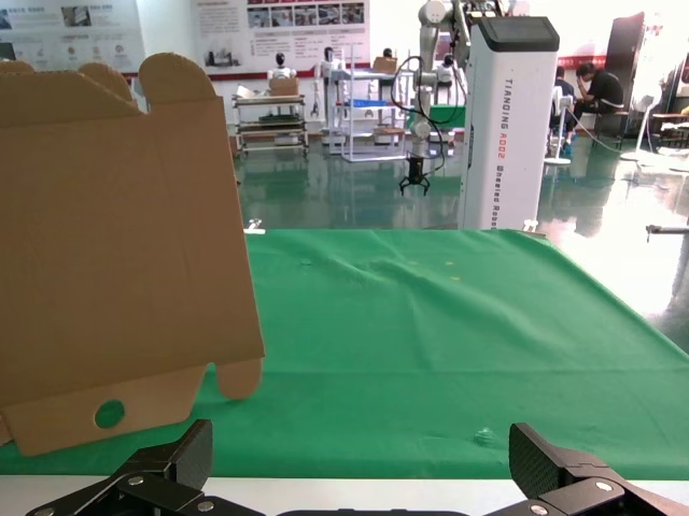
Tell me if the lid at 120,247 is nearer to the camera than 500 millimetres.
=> yes
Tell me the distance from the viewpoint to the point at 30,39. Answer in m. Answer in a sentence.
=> Relative to the camera, the point at 30,39 sits at a depth of 4.437 metres.
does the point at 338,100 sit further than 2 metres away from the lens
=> yes
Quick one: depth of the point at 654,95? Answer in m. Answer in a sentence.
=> Measured from the camera, the point at 654,95 is 3.862 metres away.
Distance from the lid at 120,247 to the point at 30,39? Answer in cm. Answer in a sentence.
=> The distance from the point at 30,39 to the lid at 120,247 is 573.1 centimetres.
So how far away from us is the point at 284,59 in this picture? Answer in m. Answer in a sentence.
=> From the viewpoint of this photo, the point at 284,59 is 4.796 metres away.
